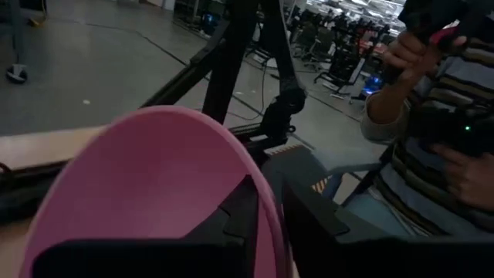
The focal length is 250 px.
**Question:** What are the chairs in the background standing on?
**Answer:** The grey floor

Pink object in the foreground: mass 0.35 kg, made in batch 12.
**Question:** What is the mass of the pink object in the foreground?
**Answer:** 0.35 kg

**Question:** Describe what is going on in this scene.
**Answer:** A pink, rounded object fills much of the foreground, with dark gripper parts along the bottom edge. To the right, a person in a striped top is holding dark devices. Behind them is a large indoor space with a grey floor, chairs and a lot of equipment.

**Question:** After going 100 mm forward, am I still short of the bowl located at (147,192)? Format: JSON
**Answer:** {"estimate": false}

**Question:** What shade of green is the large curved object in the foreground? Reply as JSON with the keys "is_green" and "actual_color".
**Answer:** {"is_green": false, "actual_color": "pink"}

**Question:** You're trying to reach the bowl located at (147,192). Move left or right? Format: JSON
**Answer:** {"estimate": "left"}

